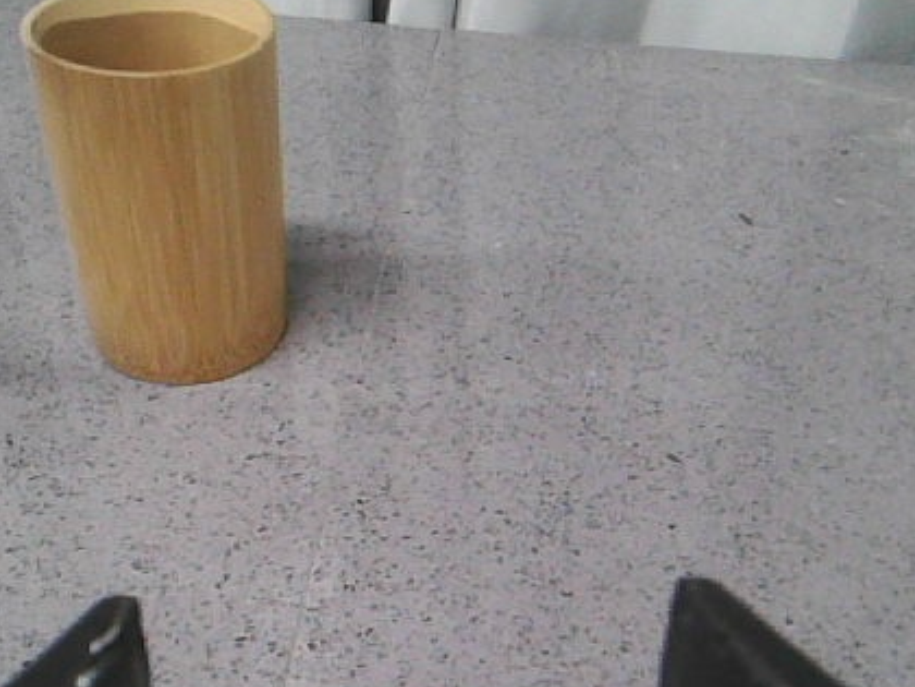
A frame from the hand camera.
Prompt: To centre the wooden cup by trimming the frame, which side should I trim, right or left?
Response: right

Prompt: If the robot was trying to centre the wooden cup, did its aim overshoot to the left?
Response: no

